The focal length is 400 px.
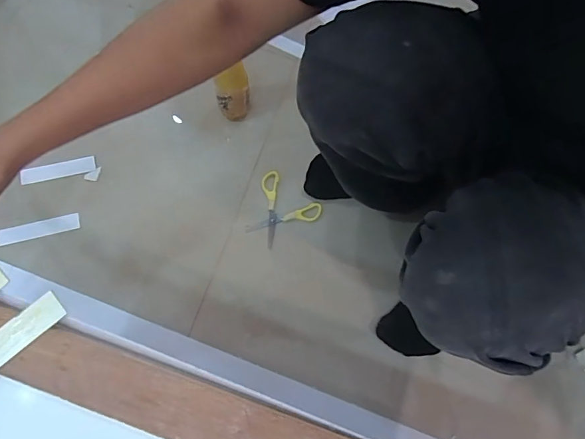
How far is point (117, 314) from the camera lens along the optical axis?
1.885 ft

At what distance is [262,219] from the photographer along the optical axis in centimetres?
64.7

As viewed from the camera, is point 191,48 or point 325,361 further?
point 325,361

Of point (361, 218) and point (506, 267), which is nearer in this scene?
point (506, 267)

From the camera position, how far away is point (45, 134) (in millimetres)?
336

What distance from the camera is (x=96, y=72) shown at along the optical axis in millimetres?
324

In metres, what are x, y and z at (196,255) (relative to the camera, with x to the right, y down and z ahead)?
(-0.155, 0.058, 0.627)

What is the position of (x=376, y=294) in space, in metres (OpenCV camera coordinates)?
(0.130, 0.118, 0.630)

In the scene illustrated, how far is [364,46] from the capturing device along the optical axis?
270 mm

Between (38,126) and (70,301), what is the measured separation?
1.093 feet

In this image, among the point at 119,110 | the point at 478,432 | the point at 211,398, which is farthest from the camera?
the point at 478,432

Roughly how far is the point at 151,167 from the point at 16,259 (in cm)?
25.4

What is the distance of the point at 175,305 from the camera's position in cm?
59.5

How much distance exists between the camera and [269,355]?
0.59 m

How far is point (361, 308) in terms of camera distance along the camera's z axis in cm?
62.4

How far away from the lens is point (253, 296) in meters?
0.62

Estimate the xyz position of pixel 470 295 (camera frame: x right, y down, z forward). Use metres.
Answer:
(0.105, 0.046, 0.243)

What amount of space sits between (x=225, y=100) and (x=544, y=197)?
468mm

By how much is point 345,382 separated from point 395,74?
46.3 centimetres

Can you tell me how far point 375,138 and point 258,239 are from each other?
14.63 inches

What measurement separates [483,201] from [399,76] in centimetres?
10.0

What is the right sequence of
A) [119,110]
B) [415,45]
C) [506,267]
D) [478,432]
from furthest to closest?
[478,432], [119,110], [415,45], [506,267]

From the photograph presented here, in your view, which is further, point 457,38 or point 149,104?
point 149,104
